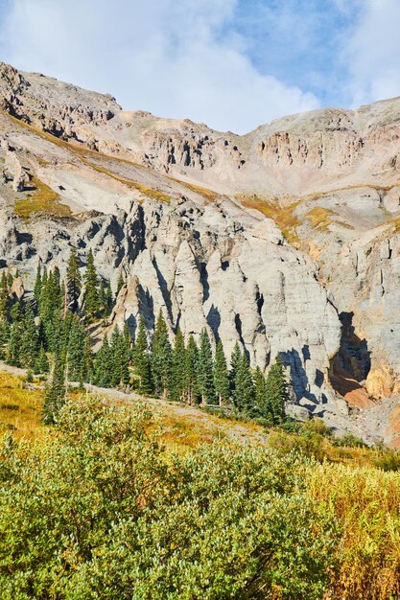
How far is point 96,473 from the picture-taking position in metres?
14.2

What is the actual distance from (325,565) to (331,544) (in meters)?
0.52

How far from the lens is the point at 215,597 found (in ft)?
33.3

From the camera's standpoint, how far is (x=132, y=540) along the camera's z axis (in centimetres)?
1148

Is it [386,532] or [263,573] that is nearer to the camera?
[263,573]

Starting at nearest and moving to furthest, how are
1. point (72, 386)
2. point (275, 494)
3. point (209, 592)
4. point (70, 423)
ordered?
1. point (209, 592)
2. point (275, 494)
3. point (70, 423)
4. point (72, 386)

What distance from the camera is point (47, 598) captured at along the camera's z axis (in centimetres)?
1173

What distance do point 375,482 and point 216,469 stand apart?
6.99 meters

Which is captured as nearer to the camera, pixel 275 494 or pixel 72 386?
pixel 275 494

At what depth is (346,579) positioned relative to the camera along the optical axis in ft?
42.6

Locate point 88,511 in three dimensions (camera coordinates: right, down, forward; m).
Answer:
(-3.50, 6.65, 12.92)

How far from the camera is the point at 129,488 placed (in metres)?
14.6

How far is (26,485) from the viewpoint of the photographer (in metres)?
13.2

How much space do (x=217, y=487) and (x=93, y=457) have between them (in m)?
4.58

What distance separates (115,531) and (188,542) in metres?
2.28

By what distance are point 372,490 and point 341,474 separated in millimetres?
1920

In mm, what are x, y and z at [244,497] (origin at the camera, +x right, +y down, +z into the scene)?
(1464, 6573, 13633)

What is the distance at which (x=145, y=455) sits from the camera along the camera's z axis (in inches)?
584

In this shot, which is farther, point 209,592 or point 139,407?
point 139,407

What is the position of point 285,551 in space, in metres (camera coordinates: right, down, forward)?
(2.30, 6.79, 11.08)

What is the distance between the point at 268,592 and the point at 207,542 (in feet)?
8.20

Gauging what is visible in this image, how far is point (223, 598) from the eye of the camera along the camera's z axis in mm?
10352

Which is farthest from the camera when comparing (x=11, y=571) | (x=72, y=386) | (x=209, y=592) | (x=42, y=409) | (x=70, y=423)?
(x=72, y=386)
